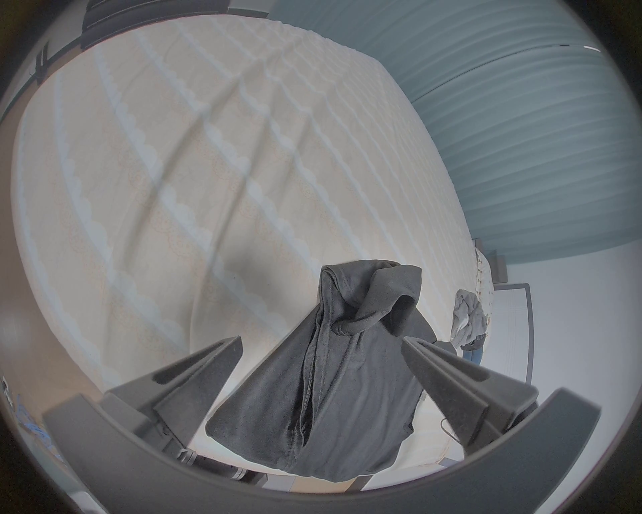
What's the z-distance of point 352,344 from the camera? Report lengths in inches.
Approx. 8.1 in.

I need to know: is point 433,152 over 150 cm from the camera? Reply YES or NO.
NO.

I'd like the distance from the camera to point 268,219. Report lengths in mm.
Approx. 173 mm.

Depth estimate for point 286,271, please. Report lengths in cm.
Approx. 17.8 cm.

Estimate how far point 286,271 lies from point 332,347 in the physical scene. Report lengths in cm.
Approx. 10.4 cm.

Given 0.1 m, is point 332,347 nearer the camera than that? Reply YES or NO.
NO.

